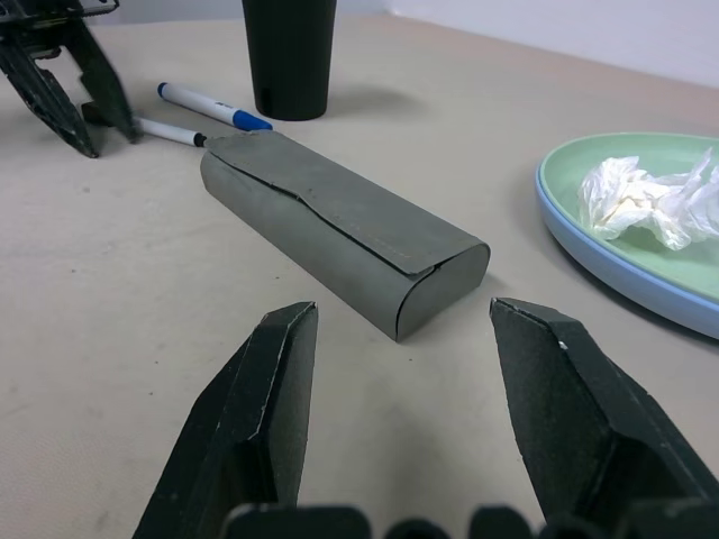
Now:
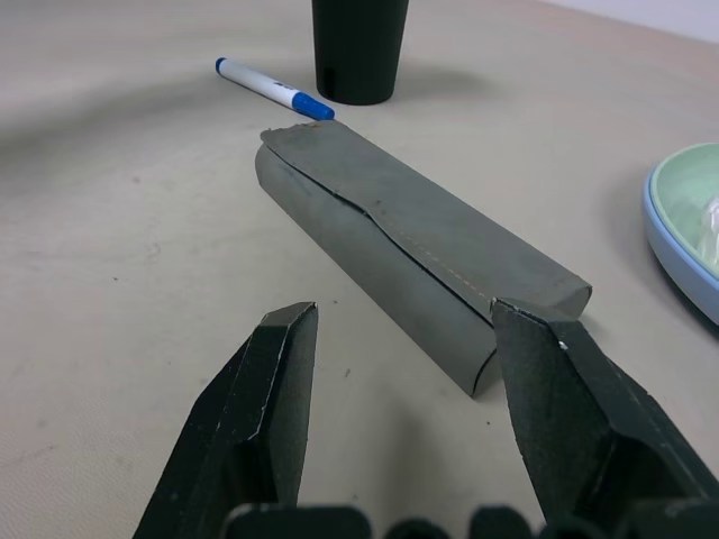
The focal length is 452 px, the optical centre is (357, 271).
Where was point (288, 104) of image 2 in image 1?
[229, 122]
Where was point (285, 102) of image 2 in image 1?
[226, 120]
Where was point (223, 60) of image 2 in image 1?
[164, 84]
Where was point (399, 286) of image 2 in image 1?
[330, 257]
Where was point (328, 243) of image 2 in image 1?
[269, 231]
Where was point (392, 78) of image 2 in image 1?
[324, 95]
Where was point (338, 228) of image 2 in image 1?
[277, 215]
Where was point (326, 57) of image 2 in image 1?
[262, 78]
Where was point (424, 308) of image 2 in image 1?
[350, 269]
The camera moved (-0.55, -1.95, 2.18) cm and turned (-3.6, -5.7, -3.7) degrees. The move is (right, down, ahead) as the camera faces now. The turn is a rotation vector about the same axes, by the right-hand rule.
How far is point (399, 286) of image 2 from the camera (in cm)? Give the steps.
Same point in image 1: (330, 257)
Lens distortion: small
Corrected for the turn = (330, 257) rotated by (3.6, 5.7, 3.7) degrees = (377, 228)
Disparity in y = 228 − 286 = -58 px
Pixels from centre = 228 − 271 = -43 px
Depth = (focal length × move down − pixels from centre × move ahead) ÷ disparity = (452 × (-1.95) − (-43) × 2.18) ÷ (-58) = (-881.4 − (-93.74)) ÷ (-58) = -787.66 ÷ (-58) = 13.6 cm
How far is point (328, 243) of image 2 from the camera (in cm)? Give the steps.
Same point in image 1: (269, 231)
Lens distortion: small
Corrected for the turn = (269, 231) rotated by (3.6, 5.7, 3.7) degrees = (318, 199)
Disparity in y = 199 − 243 = -44 px
Pixels from centre = 199 − 271 = -72 px
Depth = (focal length × move down − pixels from centre × move ahead) ÷ disparity = (452 × (-1.95) − (-72) × 2.18) ÷ (-44) = (-881.4 − (-156.96)) ÷ (-44) = -724.44 ÷ (-44) = 16.5 cm
